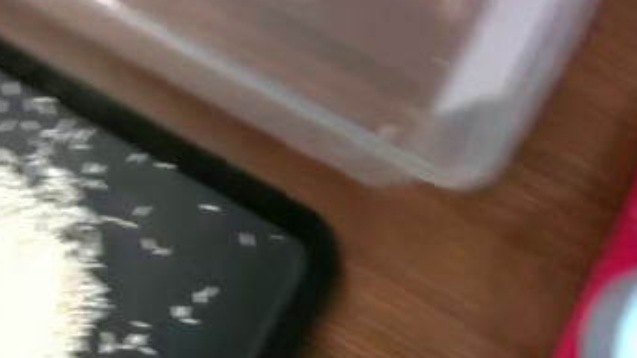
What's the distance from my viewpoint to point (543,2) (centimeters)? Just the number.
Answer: 28.4
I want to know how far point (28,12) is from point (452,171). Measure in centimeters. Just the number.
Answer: 22.8
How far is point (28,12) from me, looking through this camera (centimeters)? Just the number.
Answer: 30.5
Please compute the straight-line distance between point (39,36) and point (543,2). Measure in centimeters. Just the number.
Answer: 24.1
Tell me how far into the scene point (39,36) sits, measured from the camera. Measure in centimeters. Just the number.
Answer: 30.6
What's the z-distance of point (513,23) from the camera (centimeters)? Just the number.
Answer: 30.2
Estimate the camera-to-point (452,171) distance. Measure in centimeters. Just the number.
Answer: 24.3
